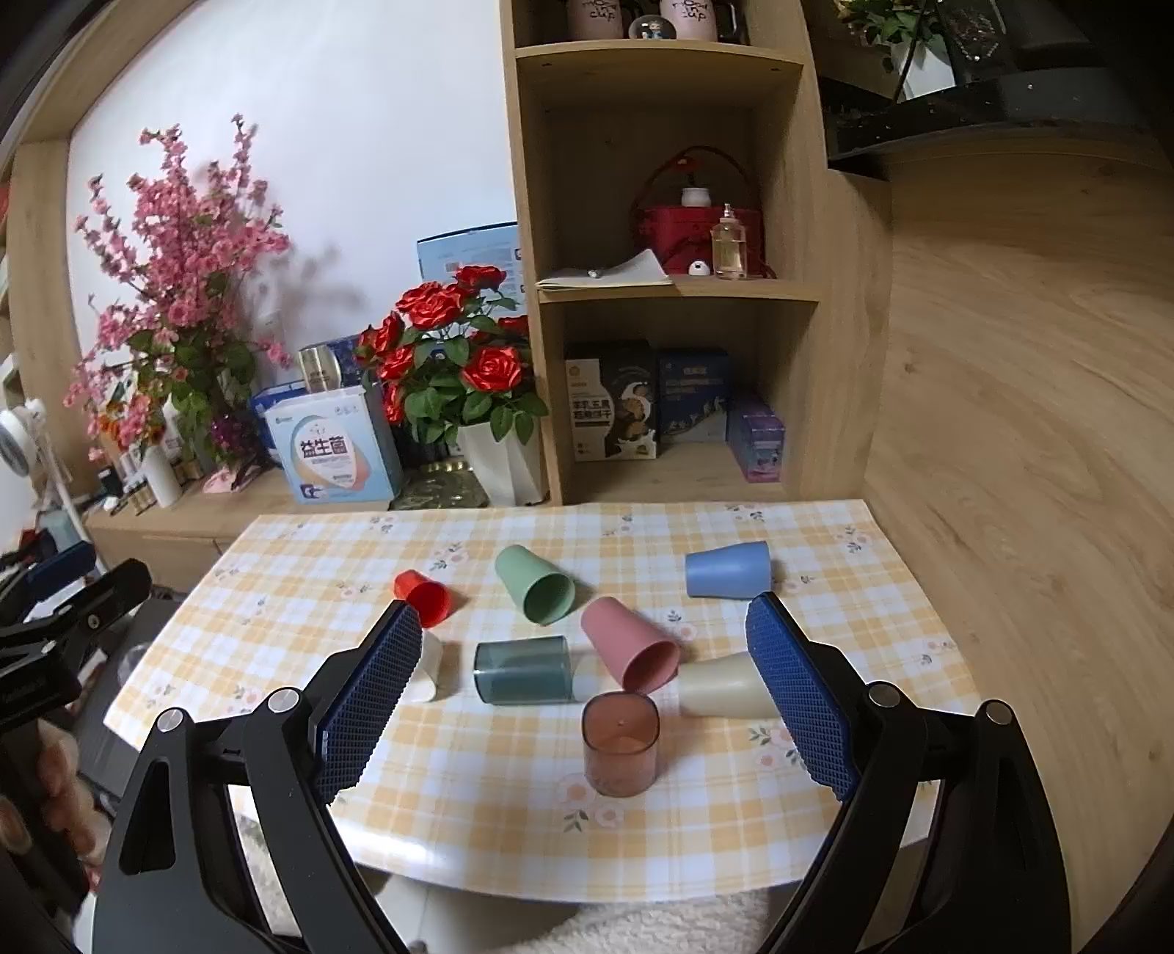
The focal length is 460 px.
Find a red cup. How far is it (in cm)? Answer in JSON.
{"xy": [424, 599], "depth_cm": 54.0}
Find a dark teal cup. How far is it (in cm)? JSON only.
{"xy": [523, 670], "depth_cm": 40.9}
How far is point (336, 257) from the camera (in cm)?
89.2
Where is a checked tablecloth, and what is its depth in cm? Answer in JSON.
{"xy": [456, 823], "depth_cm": 31.5}
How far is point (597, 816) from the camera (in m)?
0.320
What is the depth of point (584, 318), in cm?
92.4
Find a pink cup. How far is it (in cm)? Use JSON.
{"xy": [632, 646], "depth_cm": 41.2}
